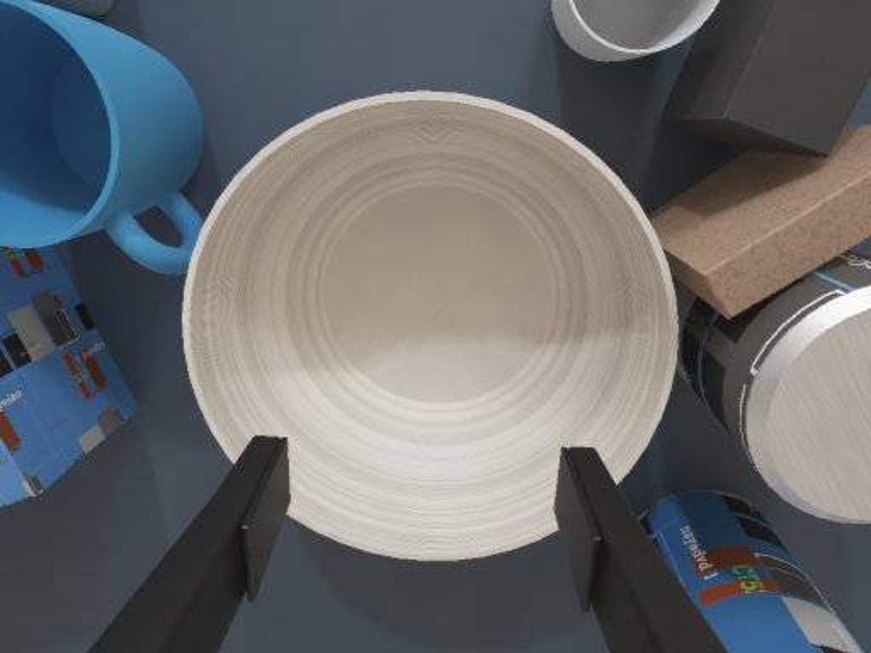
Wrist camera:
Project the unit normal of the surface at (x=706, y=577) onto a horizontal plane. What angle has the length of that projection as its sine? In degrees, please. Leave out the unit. 90
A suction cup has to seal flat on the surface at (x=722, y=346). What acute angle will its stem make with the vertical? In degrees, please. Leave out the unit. 90
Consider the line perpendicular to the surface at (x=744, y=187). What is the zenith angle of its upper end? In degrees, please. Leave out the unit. 90
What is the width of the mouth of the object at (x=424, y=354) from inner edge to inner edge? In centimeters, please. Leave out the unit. 16.4
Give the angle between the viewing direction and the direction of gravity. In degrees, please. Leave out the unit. 18
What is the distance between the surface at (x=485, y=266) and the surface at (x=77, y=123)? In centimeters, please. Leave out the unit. 18.3
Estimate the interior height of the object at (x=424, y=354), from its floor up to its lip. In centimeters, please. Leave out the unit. 6.8
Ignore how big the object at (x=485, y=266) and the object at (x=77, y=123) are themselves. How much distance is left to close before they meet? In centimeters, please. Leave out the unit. 0.9
